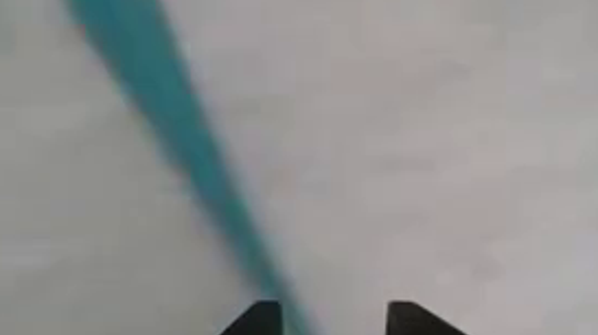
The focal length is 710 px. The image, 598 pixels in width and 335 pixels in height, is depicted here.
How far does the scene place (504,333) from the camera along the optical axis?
0.167 meters

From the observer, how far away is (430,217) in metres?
0.169

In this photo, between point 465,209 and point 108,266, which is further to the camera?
point 465,209

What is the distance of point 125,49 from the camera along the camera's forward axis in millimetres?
159

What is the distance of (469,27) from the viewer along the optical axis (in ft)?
0.598

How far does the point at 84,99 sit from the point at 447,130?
0.086 metres

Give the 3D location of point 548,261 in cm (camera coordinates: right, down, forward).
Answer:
(6.0, 2.3, 17.4)

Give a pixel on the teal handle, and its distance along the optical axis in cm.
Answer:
(163, 110), 15.9 cm

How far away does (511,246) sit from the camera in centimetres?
17.2

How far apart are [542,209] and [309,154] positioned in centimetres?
6.0

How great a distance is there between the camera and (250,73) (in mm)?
166

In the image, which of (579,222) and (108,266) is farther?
(579,222)

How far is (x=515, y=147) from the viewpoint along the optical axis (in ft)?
0.585

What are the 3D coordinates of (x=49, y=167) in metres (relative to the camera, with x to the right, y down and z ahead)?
(-0.054, 0.000, 0.151)

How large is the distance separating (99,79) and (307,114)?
0.048m

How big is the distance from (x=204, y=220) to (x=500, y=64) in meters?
0.085

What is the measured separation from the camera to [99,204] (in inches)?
5.96
